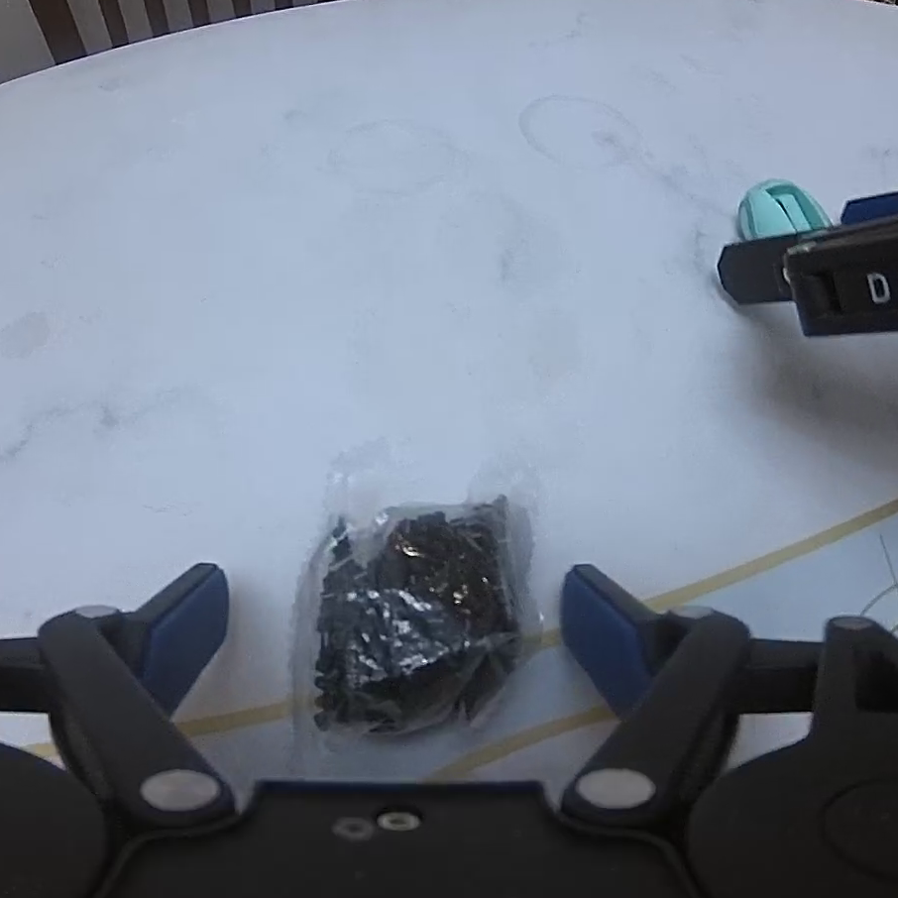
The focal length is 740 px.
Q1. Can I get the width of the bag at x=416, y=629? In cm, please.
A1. 3.9

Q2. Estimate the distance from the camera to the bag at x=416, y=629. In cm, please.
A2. 13.2

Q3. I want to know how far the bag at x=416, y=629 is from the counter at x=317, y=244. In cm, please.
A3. 14.0

